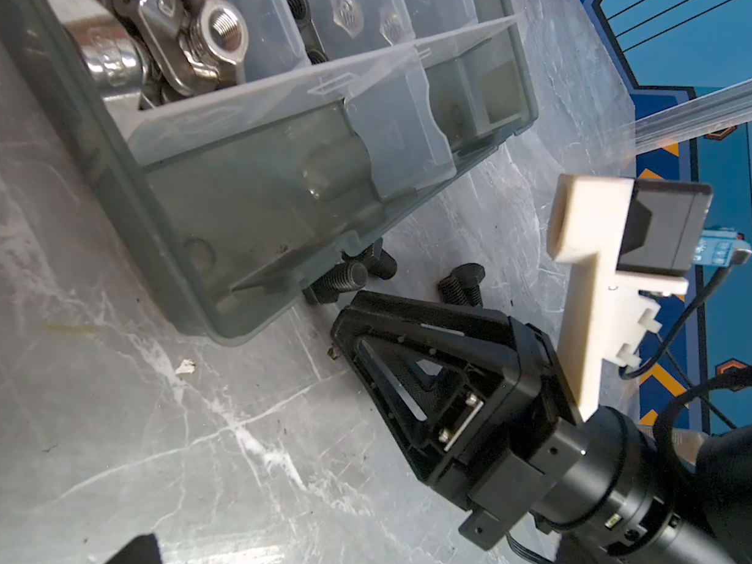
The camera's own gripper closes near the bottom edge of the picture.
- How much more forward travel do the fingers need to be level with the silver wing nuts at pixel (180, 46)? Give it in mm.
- 121 millimetres from the fingertips.
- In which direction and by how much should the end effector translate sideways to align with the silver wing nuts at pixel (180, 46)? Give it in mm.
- Probably 65 millimetres to the left.
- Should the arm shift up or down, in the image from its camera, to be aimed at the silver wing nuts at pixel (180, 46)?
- The gripper should go up.
